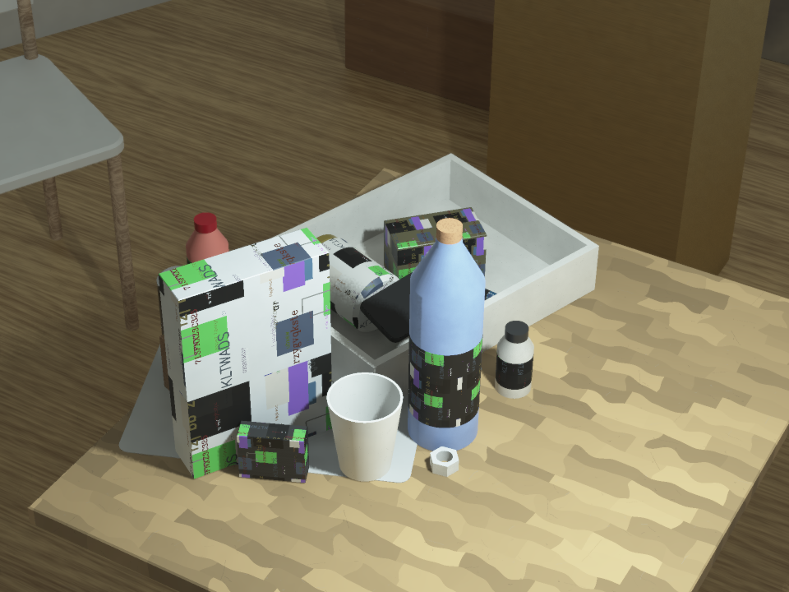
Compare the depth of pixel (597, 225) and the box located at (246, 344); which is closer to the camera?
A: pixel (597, 225)
B: the box located at (246, 344)
Answer: B
How far away from the viewer does the nut located at (444, 456) sit?
A: 1.01 m
B: 4.27 m
C: 2.08 m
Answer: C
Find the distance between the bottle located at (514, 361) and the camera.
A: 2.14 m
B: 1.15 m
C: 0.62 m
Answer: A
